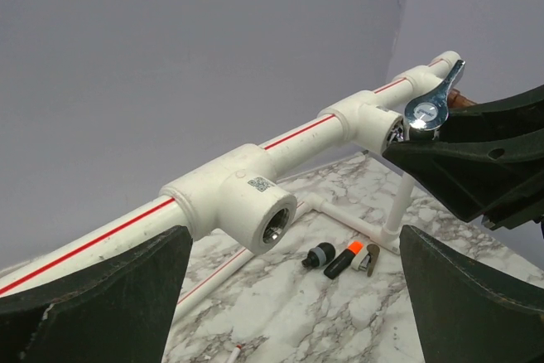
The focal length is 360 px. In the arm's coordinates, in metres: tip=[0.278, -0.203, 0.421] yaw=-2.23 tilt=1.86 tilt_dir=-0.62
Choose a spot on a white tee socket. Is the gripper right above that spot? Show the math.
White tee socket: pixel (364, 122)
Where the gripper would land: below the image
Offset right in the image ≈ 0.054 m
Offset up in the image ≈ 0.154 m
Image right, in the arm's axes = (cos(yaw), sin(yaw)) = (cos(-2.23), sin(-2.23)) = (-0.612, -0.790)
Image up, in the arm's axes = (-sin(yaw), cos(yaw)) = (0.790, -0.612)
Move = offset right × image right + offset up × image up = 0.054 × (-0.612, -0.790) + 0.154 × (0.790, -0.612) = (0.089, -0.137) m
Goal = tip + move = (0.278, -0.203) + (0.089, -0.137) = (0.367, -0.340) m
Distance to move = √(0.089² + (-0.137)²) = 0.163 m
Lined up (within 0.02 m)? 0.163 ≥ 0.02, so no
